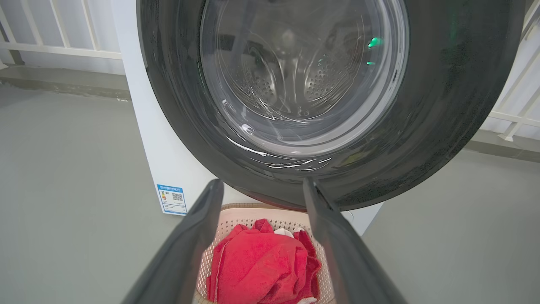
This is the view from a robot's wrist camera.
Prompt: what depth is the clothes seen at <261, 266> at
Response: 372mm

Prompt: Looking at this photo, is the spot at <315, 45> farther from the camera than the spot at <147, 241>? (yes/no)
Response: No

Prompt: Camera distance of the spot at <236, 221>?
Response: 484mm

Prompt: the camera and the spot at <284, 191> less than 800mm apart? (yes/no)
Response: Yes

